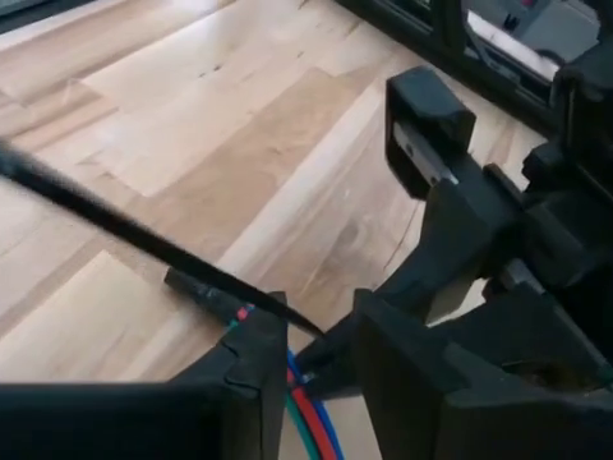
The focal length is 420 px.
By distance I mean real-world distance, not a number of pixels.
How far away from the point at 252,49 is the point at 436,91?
7.58 inches

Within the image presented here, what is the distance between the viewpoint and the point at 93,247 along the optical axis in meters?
0.180

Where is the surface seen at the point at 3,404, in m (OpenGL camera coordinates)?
(-0.026, -0.015, -0.034)

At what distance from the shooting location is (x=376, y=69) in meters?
0.363

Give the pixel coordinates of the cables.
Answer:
[303,415]

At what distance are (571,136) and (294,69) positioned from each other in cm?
23.3

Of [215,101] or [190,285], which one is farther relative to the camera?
[215,101]

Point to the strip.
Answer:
(61, 192)

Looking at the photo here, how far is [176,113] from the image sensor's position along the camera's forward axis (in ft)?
0.806

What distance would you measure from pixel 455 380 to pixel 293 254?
161 mm

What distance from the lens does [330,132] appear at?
0.290 meters

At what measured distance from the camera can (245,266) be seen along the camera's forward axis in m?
0.205

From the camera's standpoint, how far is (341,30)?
0.382 m

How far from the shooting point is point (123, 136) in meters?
0.221

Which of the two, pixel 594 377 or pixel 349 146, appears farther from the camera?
pixel 349 146

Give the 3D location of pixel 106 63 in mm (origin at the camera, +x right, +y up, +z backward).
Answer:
(-123, 103, -247)

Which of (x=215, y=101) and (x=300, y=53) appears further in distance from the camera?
(x=300, y=53)

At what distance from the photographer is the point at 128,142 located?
0.220 m

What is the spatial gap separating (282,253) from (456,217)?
0.332 ft
